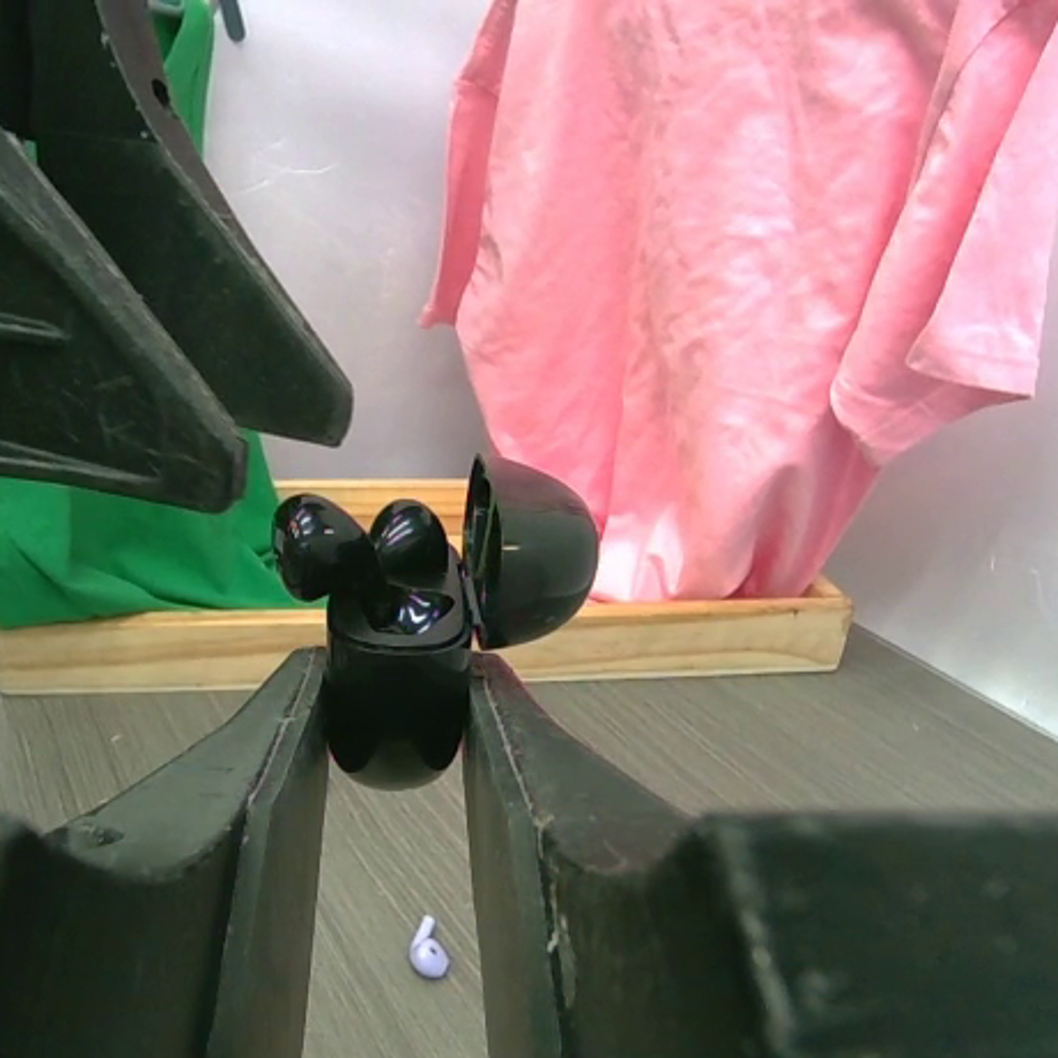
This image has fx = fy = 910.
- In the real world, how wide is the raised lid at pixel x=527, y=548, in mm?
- 19 mm
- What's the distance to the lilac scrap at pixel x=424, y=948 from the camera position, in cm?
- 40.1 cm
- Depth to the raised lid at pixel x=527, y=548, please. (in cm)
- 12.0 cm
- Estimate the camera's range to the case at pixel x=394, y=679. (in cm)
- 11.9 cm
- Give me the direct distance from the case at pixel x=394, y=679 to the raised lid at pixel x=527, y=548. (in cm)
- 2.5 cm
